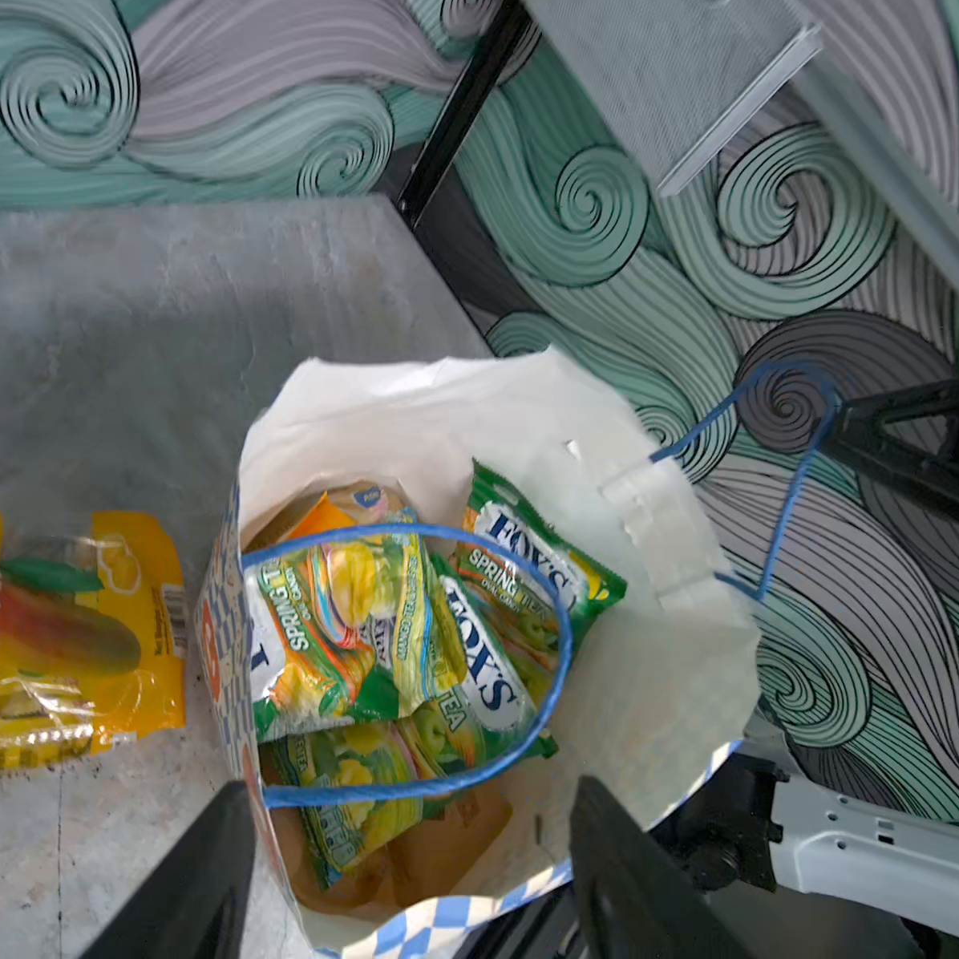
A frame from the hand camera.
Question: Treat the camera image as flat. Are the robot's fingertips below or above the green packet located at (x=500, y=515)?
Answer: In the camera image, the robot's fingertips are below the green packet located at (x=500, y=515).

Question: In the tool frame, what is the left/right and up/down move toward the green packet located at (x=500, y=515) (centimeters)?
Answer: The sideways and vertical offset from the gripper's axis to the green packet located at (x=500, y=515) is 7.1 centimeters to the right and 11.0 centimeters down.

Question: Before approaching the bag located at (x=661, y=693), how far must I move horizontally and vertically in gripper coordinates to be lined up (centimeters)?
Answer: Aligning the claw with the bag located at (x=661, y=693) in the gripper's own frame takes 15.5 centimeters to the right and 16.3 centimeters down.

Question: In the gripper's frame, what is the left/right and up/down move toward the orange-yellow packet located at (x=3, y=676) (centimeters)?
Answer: It's 22.1 centimeters to the left and 12.9 centimeters down.

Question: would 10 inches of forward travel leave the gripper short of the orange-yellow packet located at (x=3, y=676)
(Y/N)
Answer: N

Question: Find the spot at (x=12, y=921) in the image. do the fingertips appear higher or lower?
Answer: In the image, the fingertips appear higher than the spot at (x=12, y=921).

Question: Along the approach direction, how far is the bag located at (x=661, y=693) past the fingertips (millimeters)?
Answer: 180 millimeters.

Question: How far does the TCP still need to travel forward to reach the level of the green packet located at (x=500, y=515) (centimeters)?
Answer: About 29.4 centimeters.

